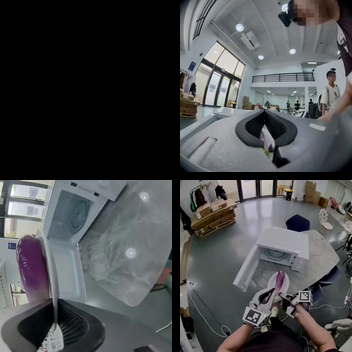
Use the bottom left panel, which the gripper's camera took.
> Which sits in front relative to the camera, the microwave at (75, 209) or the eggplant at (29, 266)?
the eggplant
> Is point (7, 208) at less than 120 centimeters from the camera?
no
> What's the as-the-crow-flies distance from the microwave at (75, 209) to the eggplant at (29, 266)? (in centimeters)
37.3 centimeters
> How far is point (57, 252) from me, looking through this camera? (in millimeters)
441 millimeters
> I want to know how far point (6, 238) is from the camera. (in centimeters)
221.8 centimeters
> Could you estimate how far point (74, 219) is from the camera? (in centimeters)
39.1 centimeters
